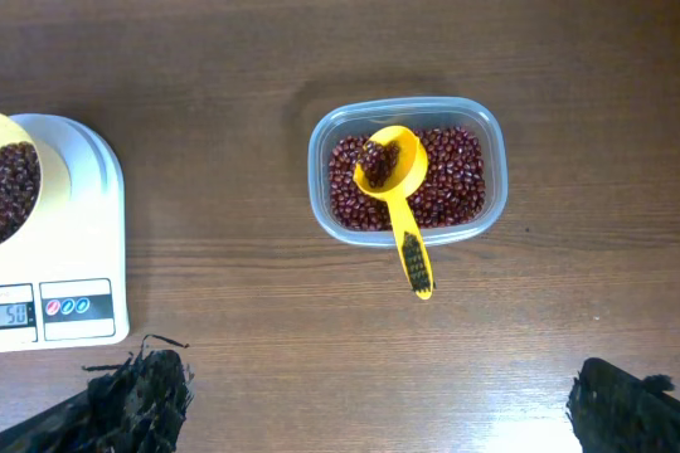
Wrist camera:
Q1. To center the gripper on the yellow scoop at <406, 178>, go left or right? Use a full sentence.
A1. Measured against the claw, the yellow scoop at <406, 178> lies right.

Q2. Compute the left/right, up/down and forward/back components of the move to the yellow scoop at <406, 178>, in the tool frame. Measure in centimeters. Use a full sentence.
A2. The TCP reaches the yellow scoop at <406, 178> after a tool-frame translation of 1.6 centimeters to the right, 3.1 centimeters down and 24.5 centimeters forward.

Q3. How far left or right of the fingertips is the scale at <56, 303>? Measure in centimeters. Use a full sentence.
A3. The side-to-side move that centers the gripper on the scale at <56, 303> is 30.9 centimeters to the left.

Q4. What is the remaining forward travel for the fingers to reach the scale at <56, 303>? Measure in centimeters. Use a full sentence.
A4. Moving straight along its axis, the tool tip reaches the level of the scale at <56, 303> after 24.1 centimeters.

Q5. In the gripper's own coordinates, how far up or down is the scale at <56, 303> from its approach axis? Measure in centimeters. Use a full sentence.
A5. The TCP, moving up or down in the gripper's own frame to center on the scale at <56, 303>, needs to go 15.3 centimeters down.

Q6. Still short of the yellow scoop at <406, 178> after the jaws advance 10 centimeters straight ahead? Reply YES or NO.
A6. YES

